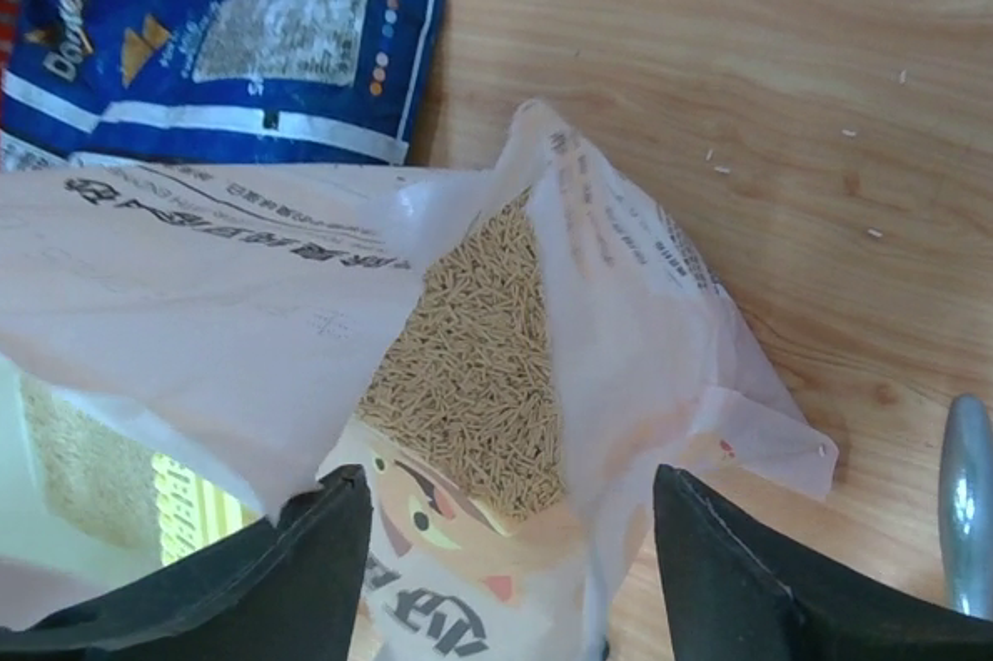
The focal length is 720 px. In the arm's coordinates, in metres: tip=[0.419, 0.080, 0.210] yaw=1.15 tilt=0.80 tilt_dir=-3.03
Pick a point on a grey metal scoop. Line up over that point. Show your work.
Grey metal scoop: pixel (968, 484)
Where the gripper would land: (710, 354)
Error right in the picture ≈ 0.097 m
Error up in the picture ≈ -0.031 m
Picture right, in the arm's axes = (cos(yaw), sin(yaw)) = (cos(1.15), sin(1.15)) = (0.408, 0.913)
Picture up, in the arm's axes = (-sin(yaw), cos(yaw)) = (-0.913, 0.408)
Move = error right × picture right + error up × picture up = 0.097 × (0.408, 0.913) + (-0.031) × (-0.913, 0.408) = (0.068, 0.076) m
New position = tip + move = (0.419, 0.080) + (0.068, 0.076) = (0.487, 0.156) m
Distance to move = √(0.068² + 0.076²) = 0.102 m
Lined up before moving (within 0.02 m)? 0.102 ≥ 0.02, so no
